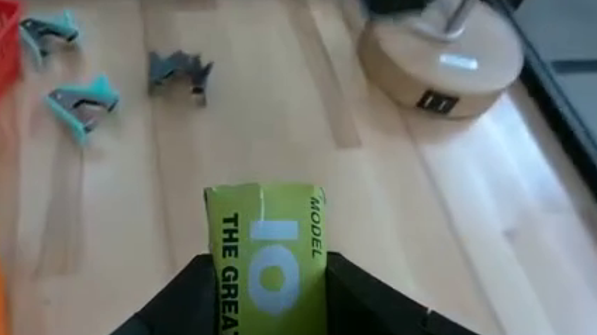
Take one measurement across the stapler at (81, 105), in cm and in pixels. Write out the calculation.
True size ≈ 4.6 cm
Edge pixels: (62, 122), (109, 82)
Size in pixels = √((109 - 62)² + (122 - 82)²) = 62 px
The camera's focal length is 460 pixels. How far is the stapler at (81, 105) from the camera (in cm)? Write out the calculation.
Depth = focal length × true size / size in pixels = 460 × 4.6 / 62 = 34.1 cm
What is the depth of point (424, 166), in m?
0.37
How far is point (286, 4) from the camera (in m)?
0.45
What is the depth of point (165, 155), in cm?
34.8
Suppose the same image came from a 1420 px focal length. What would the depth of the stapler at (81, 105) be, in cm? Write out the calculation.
Depth = focal length × true size / size in pixels = 1420 × 4.6 / 62 = 105.4 cm
